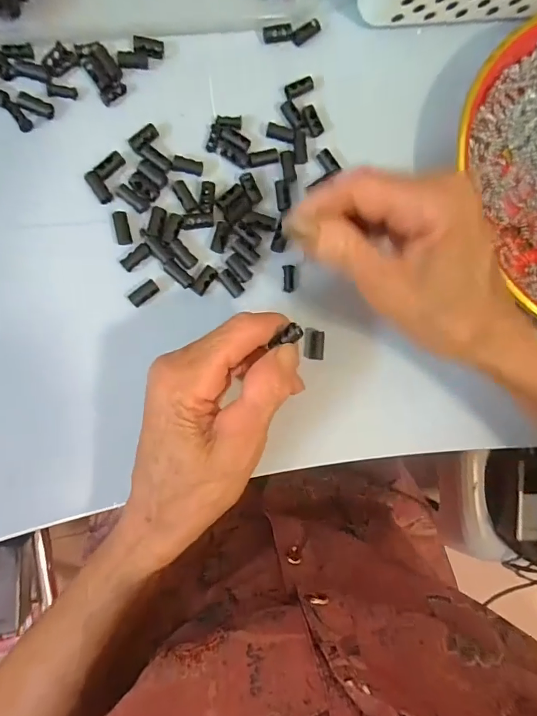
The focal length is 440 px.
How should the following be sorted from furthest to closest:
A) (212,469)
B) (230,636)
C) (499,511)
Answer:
(499,511) > (230,636) > (212,469)

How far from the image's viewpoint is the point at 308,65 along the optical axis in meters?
0.29

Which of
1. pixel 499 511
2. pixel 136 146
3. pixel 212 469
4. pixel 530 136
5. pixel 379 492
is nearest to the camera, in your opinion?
pixel 212 469

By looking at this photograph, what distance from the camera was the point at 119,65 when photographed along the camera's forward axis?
0.867ft

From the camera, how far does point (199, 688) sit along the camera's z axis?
0.20 metres

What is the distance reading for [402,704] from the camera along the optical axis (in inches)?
7.81

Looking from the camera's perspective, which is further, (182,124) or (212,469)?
(182,124)

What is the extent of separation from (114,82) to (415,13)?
19.6 cm

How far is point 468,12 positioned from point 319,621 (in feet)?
1.28

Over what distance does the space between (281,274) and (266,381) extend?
9.6 centimetres

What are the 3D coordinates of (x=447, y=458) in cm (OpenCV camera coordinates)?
(31.0, 17.4, 76.2)

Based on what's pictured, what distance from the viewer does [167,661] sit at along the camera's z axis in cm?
21.6

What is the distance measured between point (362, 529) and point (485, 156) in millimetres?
312

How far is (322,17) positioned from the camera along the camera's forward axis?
0.942 feet

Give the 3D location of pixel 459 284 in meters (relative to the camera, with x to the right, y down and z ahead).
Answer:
(0.084, -0.032, 0.192)

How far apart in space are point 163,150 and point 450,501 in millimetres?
726

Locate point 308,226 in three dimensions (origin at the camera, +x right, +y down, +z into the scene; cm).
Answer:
(1.9, -6.2, 20.7)

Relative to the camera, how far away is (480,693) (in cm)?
20.6

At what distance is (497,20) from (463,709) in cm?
40.8

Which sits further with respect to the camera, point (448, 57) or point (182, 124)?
point (448, 57)

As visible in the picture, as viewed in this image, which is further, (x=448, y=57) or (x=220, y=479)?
(x=448, y=57)

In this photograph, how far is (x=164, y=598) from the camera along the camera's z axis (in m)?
0.33

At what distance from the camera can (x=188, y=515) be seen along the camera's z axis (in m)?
0.20
